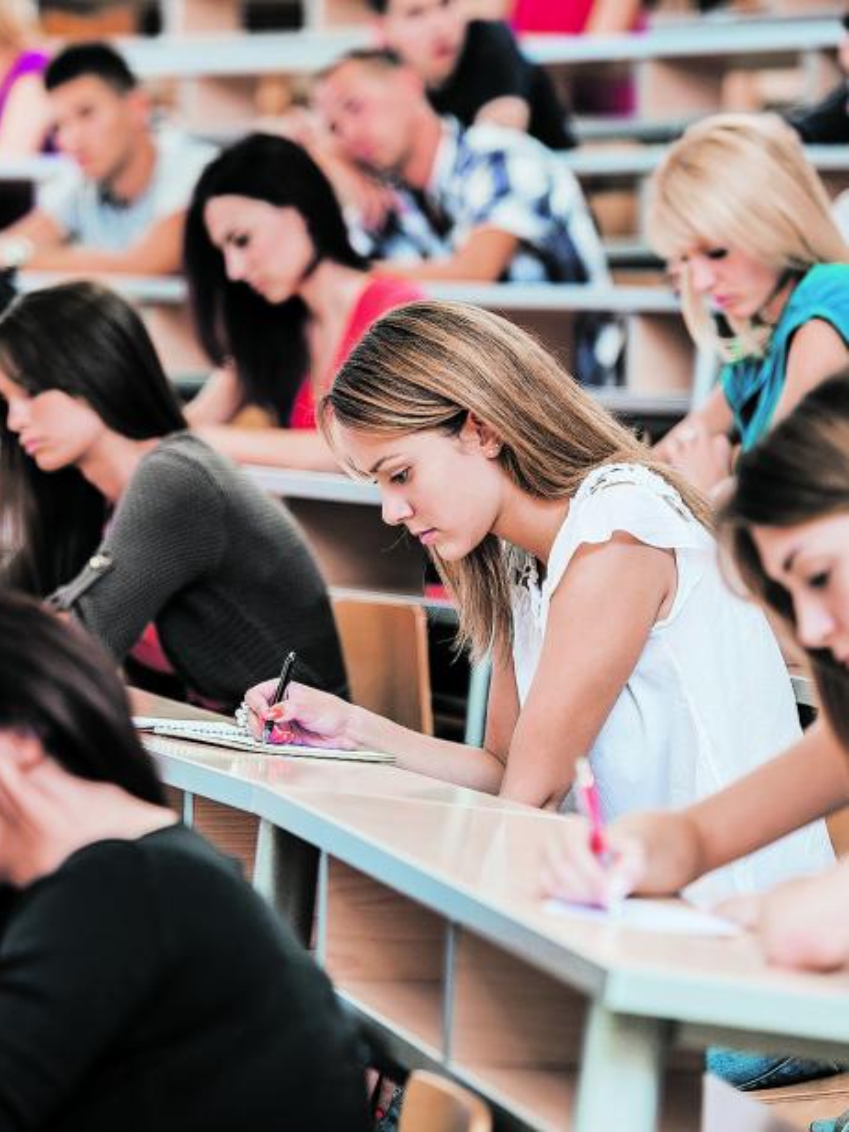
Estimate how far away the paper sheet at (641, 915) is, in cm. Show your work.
Endpoints: (545, 909), (733, 922)
Actual span ≈ 14.0 cm
Span in pixels = √((733 - 545)² + (922 - 909)²) = 188 px
Focal length ≈ 4260 px
Distance = focal length · actual span / span in pixels = 4260 · 14.0 / 188 = 317.2 cm
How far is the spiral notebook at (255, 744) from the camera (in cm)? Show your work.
Endpoints: (135, 718), (388, 764)
Actual span ≈ 30.1 cm
Span in pixels = √((388 - 135)² + (764 - 718)²) = 257 px
Distance = focal length · actual span / span in pixels = 4260 · 30.1 / 257 = 498.9 cm
